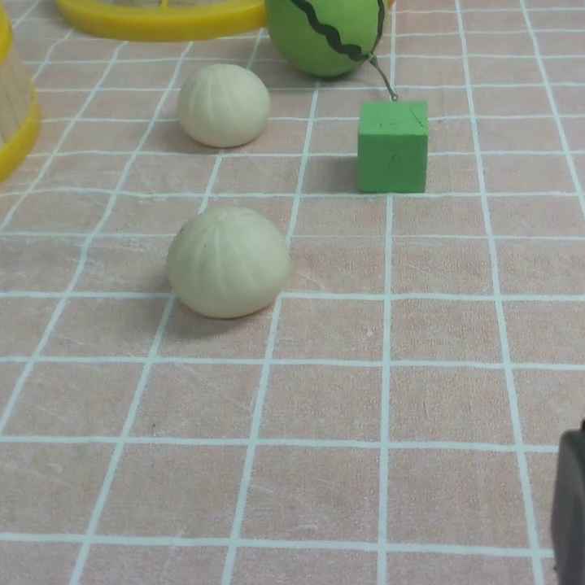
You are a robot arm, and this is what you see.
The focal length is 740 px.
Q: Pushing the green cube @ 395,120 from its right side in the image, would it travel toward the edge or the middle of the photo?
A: the middle
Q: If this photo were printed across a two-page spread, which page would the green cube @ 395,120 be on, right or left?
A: right
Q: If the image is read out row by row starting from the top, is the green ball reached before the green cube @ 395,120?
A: yes
